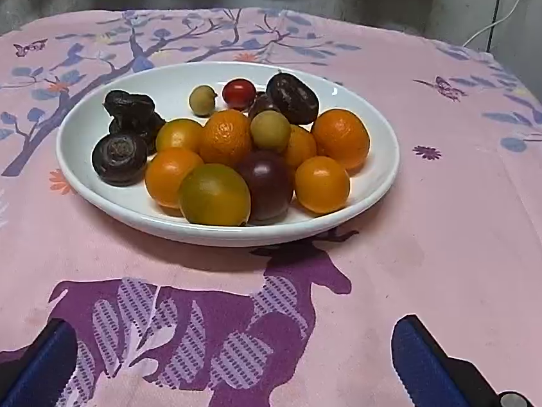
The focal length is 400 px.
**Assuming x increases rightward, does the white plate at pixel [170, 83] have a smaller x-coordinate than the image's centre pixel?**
yes

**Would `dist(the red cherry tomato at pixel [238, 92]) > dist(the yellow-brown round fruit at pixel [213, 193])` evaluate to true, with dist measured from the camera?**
yes

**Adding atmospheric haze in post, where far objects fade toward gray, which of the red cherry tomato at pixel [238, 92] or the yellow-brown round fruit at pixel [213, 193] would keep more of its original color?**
the yellow-brown round fruit

